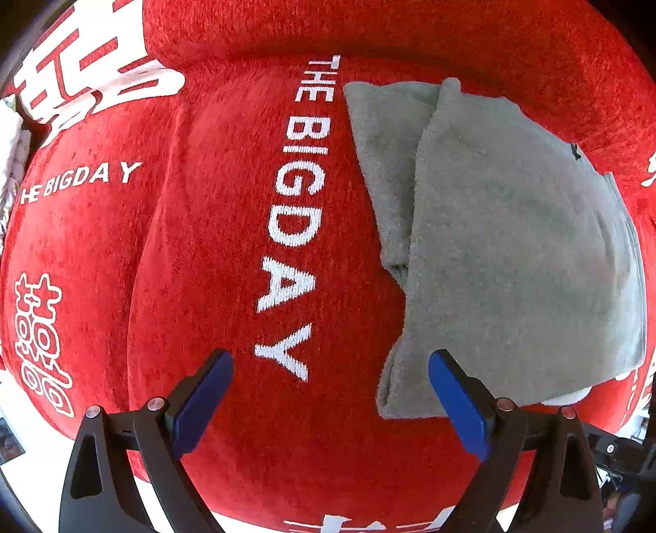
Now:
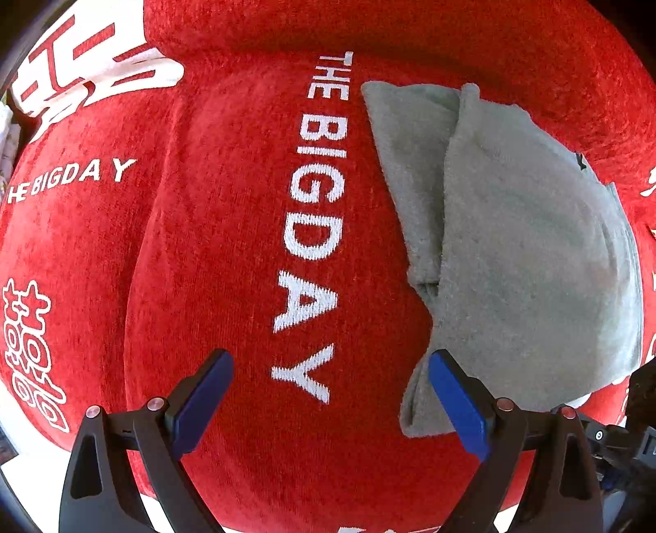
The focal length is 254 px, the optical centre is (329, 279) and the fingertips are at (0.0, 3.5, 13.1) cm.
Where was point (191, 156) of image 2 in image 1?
[191, 158]
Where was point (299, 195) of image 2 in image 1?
[283, 189]
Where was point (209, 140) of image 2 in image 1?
[206, 143]
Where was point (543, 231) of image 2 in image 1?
[529, 221]
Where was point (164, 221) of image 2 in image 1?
[166, 217]
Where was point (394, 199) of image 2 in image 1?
[369, 189]
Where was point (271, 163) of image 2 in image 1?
[260, 162]
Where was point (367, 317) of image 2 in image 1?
[343, 298]
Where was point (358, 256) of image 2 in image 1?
[335, 241]
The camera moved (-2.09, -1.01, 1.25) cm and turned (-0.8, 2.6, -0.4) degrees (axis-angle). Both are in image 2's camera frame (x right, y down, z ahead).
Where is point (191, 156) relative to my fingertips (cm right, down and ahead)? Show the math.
Same point in image 1: (191, 158)
Lens distortion: too large to triangulate
Estimated depth ≈ 15.6 cm
Right of the camera ≈ -10.5 cm
Down from the camera ≈ -9.4 cm
From the fingertips = (right, down, depth) - fingertips = (-10.5, -9.4, 15.6) - (0.0, 3.5, 13.1) = (-10.5, -12.9, 2.5) cm
Between the fingers? no
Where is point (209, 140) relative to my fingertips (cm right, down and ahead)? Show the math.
Same point in image 1: (206, 143)
Lens distortion: too large to triangulate
Estimated depth ≈ 15.8 cm
Right of the camera ≈ -9.3 cm
Down from the camera ≈ -10.7 cm
From the fingertips = (right, down, depth) - fingertips = (-9.3, -10.7, 15.8) - (0.0, 3.5, 13.1) = (-9.3, -14.2, 2.7) cm
Between the fingers? no
